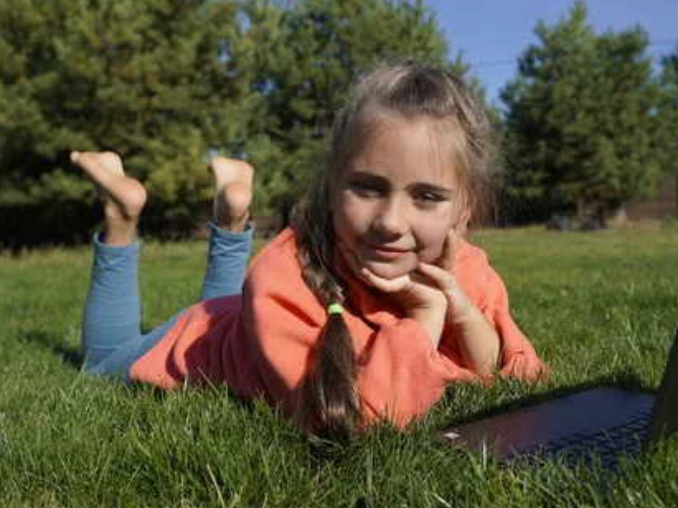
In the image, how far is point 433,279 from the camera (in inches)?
85.8

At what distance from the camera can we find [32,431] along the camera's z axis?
212 centimetres

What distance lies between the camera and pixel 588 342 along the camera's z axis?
320 cm

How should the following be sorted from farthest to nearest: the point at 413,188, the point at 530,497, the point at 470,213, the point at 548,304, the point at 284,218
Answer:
the point at 284,218 > the point at 548,304 > the point at 470,213 > the point at 413,188 > the point at 530,497

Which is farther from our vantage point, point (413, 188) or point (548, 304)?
point (548, 304)

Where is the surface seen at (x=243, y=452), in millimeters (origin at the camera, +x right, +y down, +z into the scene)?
(-212, 444, 1765)

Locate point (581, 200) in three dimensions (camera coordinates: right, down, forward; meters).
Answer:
(6.96, -1.54, 22.16)

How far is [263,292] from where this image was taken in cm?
205

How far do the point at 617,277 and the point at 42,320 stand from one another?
163 inches

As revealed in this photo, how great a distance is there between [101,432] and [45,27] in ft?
47.7

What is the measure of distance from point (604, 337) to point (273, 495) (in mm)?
2053

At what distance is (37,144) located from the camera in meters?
14.3

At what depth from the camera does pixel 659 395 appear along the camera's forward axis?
1407mm

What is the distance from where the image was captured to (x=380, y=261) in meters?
2.09

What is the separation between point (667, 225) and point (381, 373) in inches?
776

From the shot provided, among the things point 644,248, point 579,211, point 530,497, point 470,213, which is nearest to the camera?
point 530,497

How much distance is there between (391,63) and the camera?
236 cm

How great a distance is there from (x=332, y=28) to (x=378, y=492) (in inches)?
733

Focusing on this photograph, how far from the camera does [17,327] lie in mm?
4759

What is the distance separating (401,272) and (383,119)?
407 mm

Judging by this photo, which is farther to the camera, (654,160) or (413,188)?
(654,160)

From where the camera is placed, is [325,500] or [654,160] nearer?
[325,500]

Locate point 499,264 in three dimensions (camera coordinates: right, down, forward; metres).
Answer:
(1.71, 0.11, 8.32)
